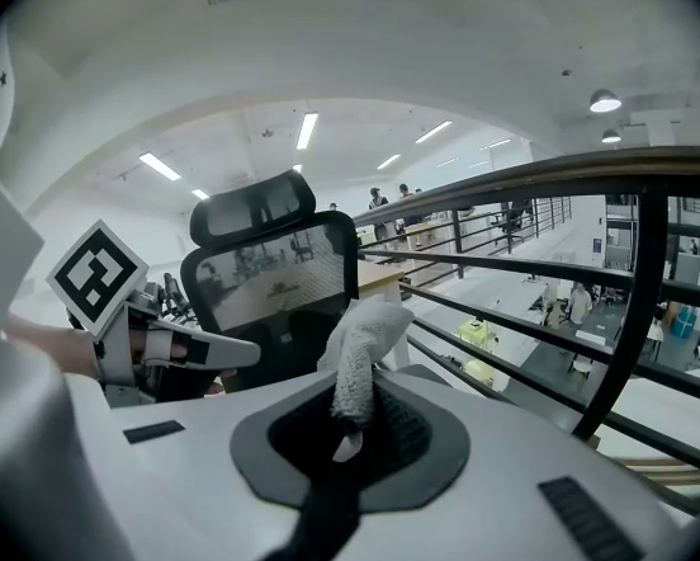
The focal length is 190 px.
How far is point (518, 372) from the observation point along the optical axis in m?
0.430

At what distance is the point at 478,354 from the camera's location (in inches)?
22.52

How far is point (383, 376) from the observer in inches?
3.49

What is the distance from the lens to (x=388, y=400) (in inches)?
3.03

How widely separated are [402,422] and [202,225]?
591mm

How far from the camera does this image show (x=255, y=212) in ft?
1.572

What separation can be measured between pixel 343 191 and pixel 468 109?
3.785m

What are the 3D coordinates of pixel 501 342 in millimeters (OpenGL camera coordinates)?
(2543, -1060, -2640)

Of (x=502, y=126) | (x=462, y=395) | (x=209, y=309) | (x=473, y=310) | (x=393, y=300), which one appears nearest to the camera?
(x=462, y=395)

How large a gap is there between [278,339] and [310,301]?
131 millimetres

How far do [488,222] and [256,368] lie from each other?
321.4 centimetres

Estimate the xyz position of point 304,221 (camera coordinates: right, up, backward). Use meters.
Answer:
(-0.121, 0.158, -0.494)

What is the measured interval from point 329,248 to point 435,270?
1923 mm

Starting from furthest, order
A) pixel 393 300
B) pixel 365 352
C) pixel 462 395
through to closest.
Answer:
pixel 393 300 > pixel 365 352 > pixel 462 395

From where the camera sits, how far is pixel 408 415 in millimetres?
66

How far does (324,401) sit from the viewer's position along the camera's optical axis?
0.078 metres

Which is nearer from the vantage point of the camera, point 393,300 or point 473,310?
point 473,310

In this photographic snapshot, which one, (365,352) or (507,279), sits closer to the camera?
(365,352)

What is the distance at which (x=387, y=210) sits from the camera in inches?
32.28

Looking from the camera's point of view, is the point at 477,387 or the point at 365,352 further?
the point at 477,387

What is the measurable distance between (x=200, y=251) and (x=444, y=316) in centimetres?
178.2

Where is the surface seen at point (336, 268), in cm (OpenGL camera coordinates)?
(-3.5, 3.1, -49.8)

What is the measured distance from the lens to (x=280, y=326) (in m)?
0.477
